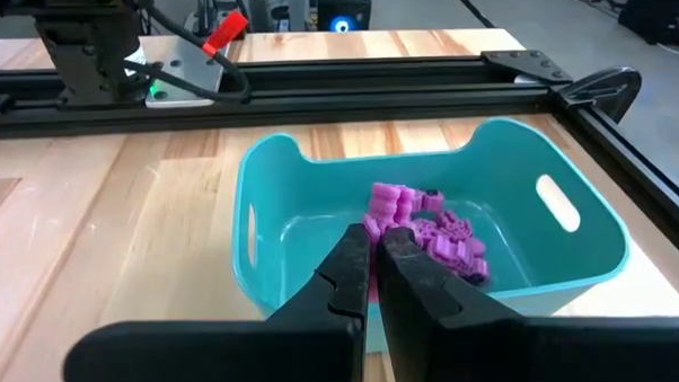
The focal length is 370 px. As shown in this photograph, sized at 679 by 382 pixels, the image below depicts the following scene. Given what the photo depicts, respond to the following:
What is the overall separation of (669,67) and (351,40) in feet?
8.64

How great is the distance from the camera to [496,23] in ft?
8.45

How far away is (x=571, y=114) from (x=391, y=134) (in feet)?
0.47

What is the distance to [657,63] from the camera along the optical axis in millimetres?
2133

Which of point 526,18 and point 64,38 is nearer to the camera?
point 64,38

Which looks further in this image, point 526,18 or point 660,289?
point 526,18

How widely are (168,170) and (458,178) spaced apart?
0.627 ft

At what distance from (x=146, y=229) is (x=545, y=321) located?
0.730 feet

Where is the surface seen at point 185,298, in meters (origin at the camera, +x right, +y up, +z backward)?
(-0.077, -0.054, -0.184)

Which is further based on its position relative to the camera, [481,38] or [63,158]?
[481,38]

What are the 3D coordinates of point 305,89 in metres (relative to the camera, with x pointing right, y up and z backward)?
(-0.028, 0.083, -0.297)

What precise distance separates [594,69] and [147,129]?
8.188 ft

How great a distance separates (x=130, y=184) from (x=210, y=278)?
3.92 inches

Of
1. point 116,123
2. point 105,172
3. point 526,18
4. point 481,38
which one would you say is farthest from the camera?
point 526,18

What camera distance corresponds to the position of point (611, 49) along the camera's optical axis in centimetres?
227.4

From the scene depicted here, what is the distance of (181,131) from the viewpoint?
0.929 ft

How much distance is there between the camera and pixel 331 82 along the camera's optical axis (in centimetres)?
31.1

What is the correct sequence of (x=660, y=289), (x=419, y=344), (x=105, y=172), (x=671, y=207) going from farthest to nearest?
(x=105, y=172) > (x=671, y=207) > (x=660, y=289) > (x=419, y=344)

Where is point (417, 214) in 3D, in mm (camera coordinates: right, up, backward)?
(44, -13, -206)

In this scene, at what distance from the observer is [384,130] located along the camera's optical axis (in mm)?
287

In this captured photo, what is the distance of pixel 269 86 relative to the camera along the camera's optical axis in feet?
0.99

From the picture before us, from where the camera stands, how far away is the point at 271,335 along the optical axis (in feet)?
0.11

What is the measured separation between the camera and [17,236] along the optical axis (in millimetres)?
209
